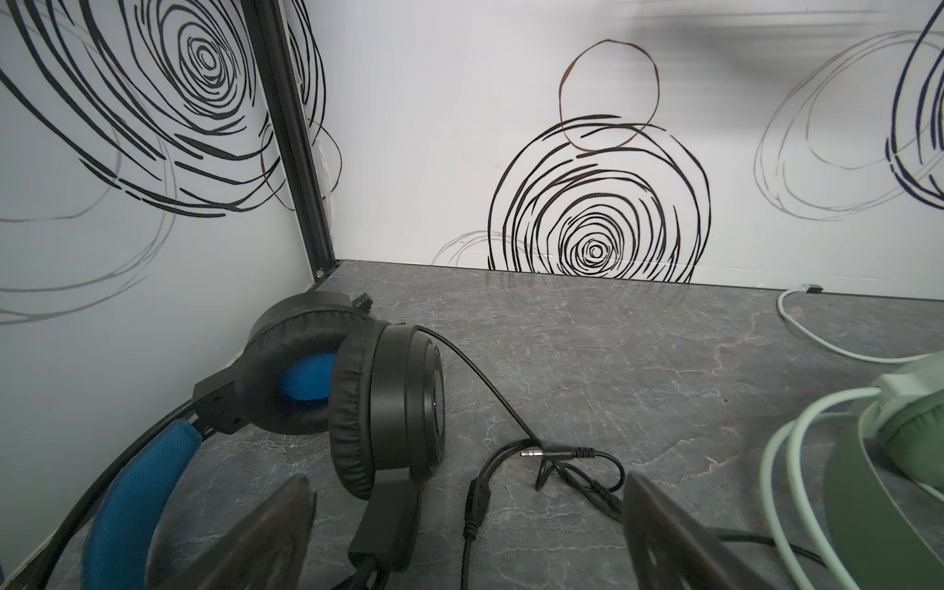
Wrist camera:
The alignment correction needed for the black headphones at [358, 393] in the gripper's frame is 0.06 meters left and 0.03 meters down.
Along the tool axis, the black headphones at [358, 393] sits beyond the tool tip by 0.07 meters.
